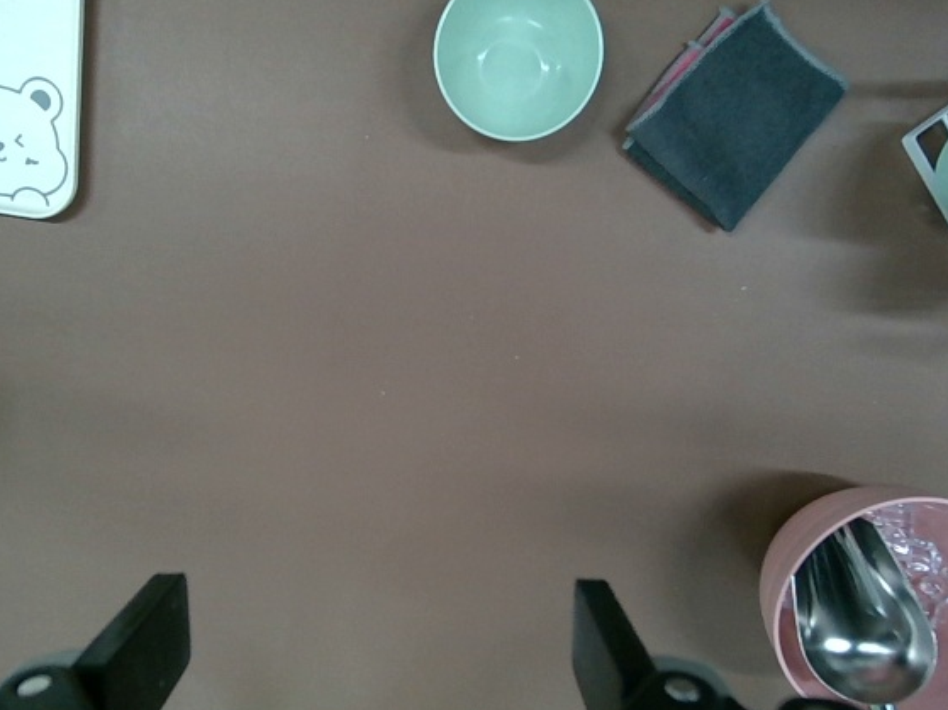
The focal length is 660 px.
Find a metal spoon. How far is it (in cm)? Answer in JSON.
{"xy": [869, 639], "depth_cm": 52.5}
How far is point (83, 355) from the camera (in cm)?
56.7
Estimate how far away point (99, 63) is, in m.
0.520
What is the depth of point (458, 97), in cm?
49.1
